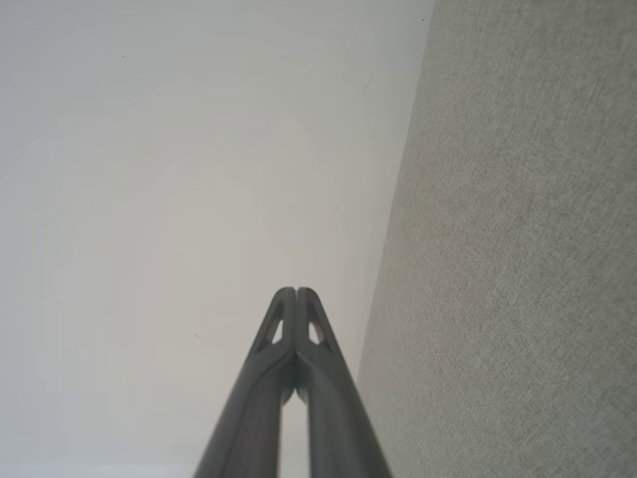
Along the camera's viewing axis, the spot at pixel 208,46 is 440 millimeters out.
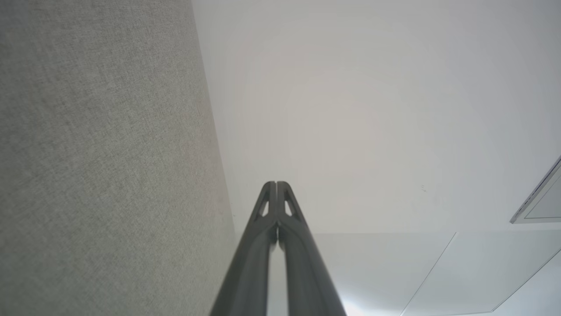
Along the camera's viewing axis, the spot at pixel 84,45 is 140 millimeters out.
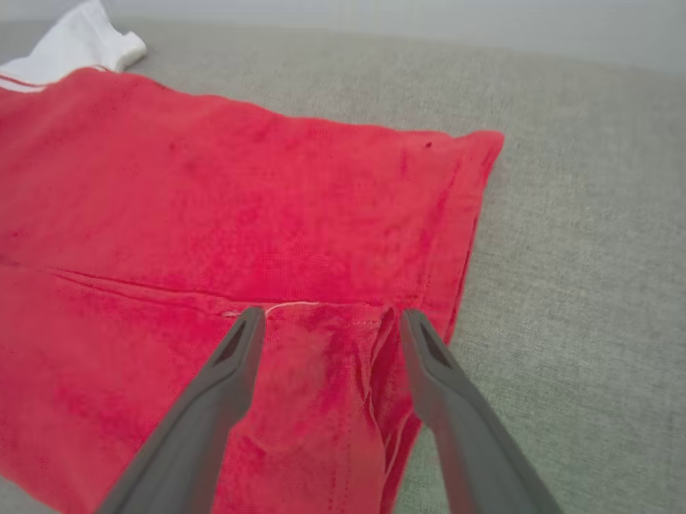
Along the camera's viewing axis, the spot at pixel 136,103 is 233 millimeters out.
